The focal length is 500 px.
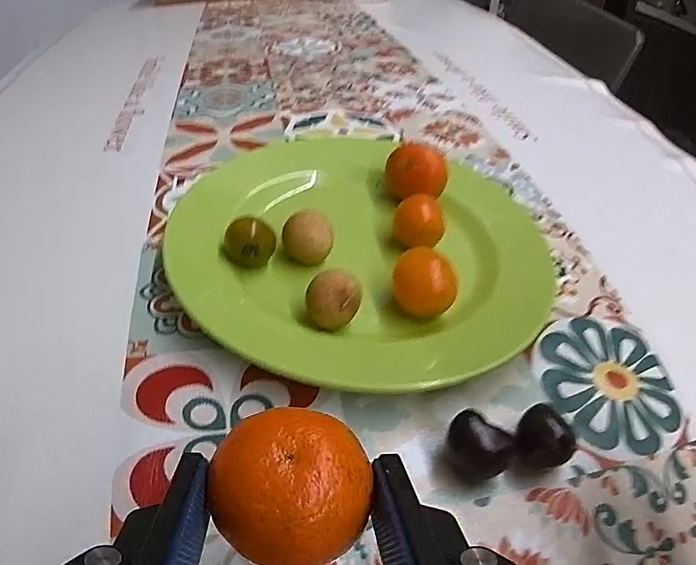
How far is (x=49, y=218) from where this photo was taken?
305mm

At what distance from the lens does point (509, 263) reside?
0.277m

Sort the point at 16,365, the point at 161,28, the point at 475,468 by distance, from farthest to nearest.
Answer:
the point at 161,28 → the point at 16,365 → the point at 475,468

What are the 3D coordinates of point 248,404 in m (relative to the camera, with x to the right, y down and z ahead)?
(-0.043, 0.053, 0.211)

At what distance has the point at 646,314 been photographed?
11.10 inches

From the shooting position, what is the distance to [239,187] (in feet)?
1.008

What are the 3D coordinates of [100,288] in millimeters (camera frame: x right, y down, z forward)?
(-139, 1, 257)

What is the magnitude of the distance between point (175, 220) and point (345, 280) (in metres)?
0.110

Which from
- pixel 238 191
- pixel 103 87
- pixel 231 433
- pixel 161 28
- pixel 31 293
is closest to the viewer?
pixel 231 433

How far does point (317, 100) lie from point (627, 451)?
1.325 ft

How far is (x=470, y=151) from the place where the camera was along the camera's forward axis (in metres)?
0.412

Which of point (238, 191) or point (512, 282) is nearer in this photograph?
point (512, 282)

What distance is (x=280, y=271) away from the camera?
0.268 m

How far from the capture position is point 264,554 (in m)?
0.093

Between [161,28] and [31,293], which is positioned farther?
[161,28]

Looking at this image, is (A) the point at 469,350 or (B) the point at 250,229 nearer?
(A) the point at 469,350

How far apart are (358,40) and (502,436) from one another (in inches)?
24.73

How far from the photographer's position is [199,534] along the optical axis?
3.74 inches

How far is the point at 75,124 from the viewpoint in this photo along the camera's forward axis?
424 millimetres

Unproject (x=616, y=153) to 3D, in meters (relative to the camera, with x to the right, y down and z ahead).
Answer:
(0.290, -0.144, 0.469)

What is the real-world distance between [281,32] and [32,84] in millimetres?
360

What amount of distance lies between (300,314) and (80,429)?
0.388 ft

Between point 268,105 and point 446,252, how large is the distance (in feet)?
0.835
